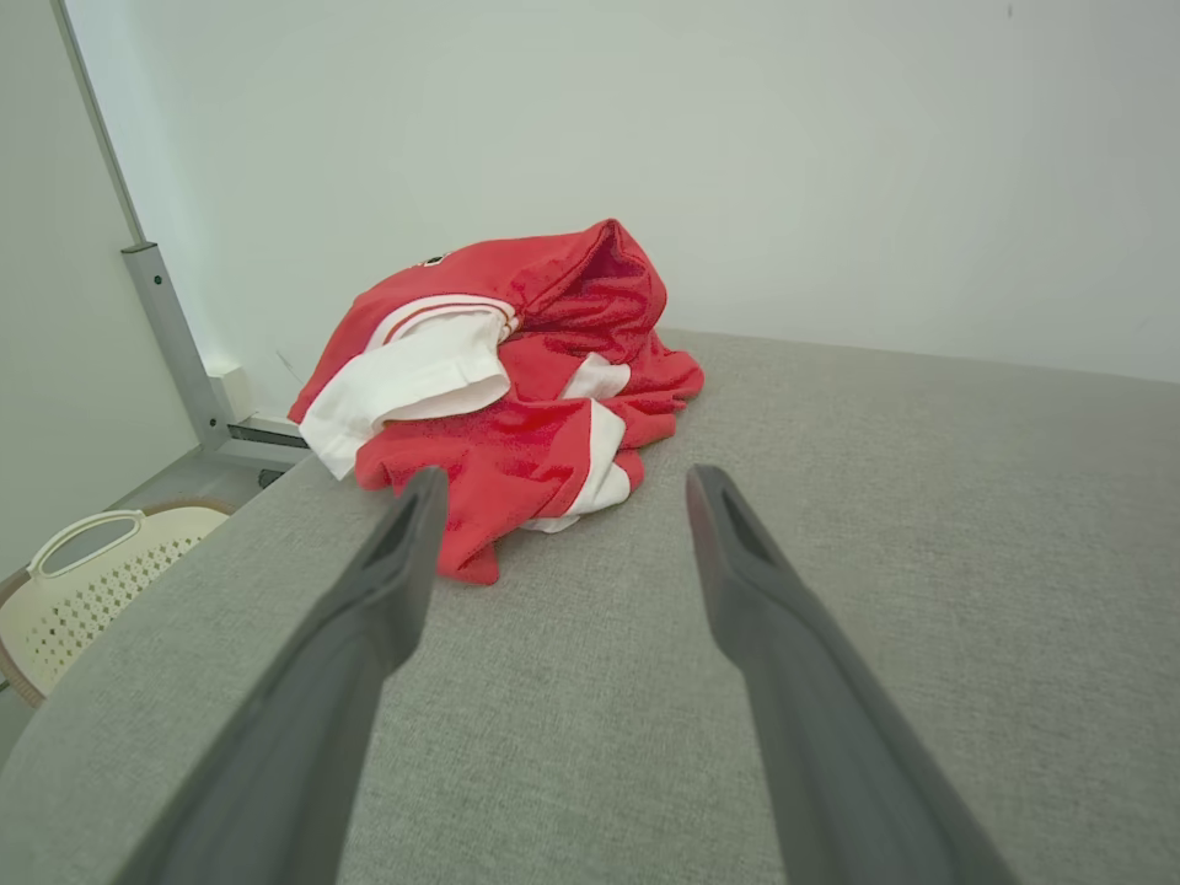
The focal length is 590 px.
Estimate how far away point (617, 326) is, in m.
0.370
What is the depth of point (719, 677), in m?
0.221
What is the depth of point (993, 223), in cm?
53.2
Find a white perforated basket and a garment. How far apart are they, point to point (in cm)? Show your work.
White perforated basket: at (49, 612), depth ~ 60.1 cm
Garment: at (503, 376), depth ~ 30.9 cm
Gap across the image ~ 54.9 cm
Depth gap = 60.1 - 30.9 = 29.2 cm
Straight-line distance = sqrt(gap across the image**2 + depth gap**2) = sqrt(54.9**2 + 29.2**2) = 62.2 cm
